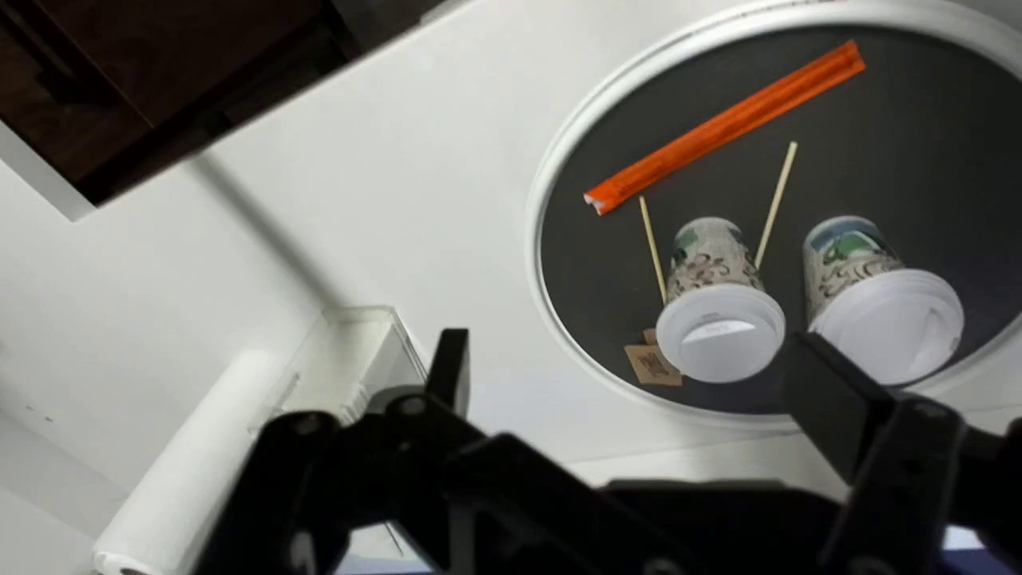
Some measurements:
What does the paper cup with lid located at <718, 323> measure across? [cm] 8.5
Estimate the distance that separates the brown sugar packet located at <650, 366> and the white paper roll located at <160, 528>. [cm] 50.3
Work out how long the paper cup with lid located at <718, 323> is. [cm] 13.2
